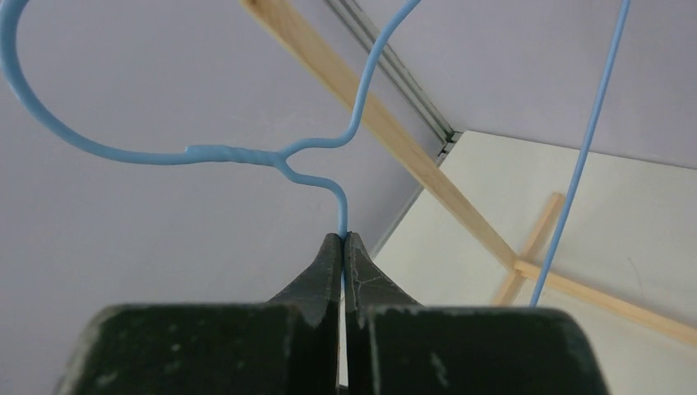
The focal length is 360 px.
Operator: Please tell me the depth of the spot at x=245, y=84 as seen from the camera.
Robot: Roughly 61.8 centimetres.
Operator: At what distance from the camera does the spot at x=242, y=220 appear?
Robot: 69.3 centimetres, roughly.
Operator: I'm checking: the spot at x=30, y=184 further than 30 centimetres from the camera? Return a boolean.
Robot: true
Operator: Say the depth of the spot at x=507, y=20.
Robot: It's 46.6 centimetres away.
